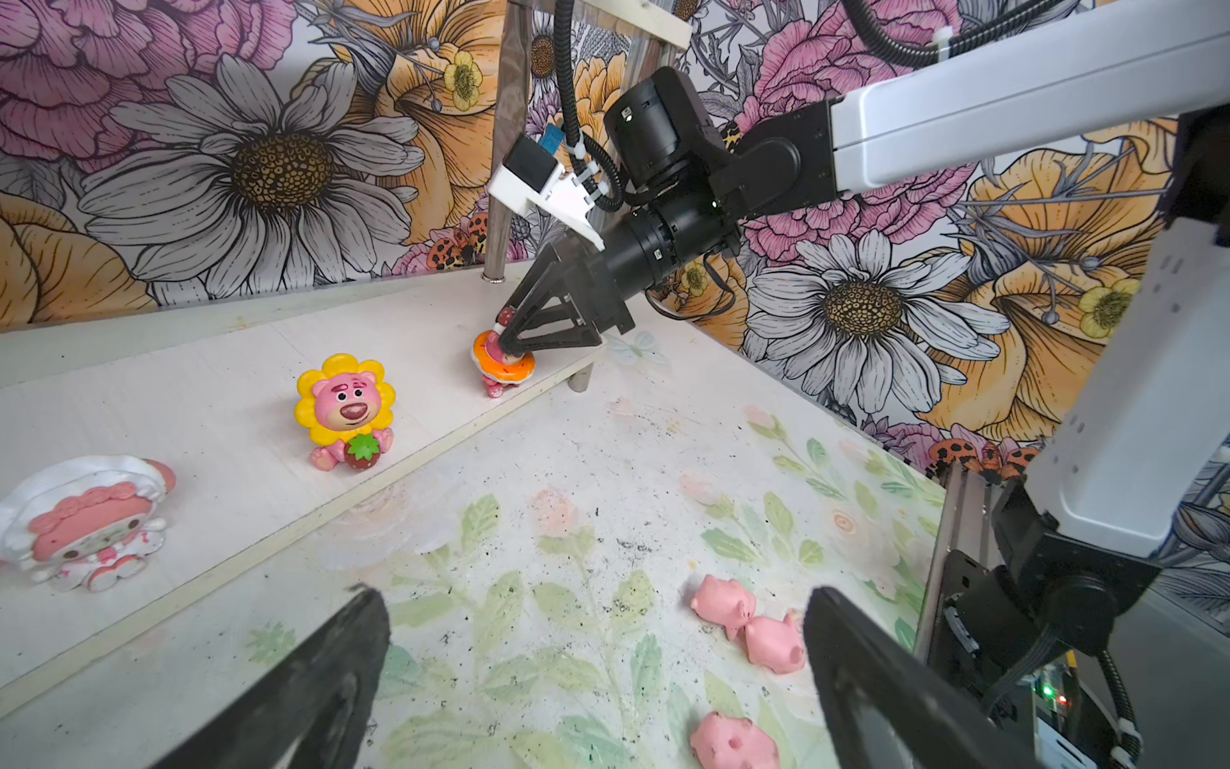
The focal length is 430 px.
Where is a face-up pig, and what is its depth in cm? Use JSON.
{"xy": [724, 602], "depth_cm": 32.7}
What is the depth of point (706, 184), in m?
0.332
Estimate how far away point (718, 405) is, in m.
0.586
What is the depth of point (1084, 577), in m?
0.294
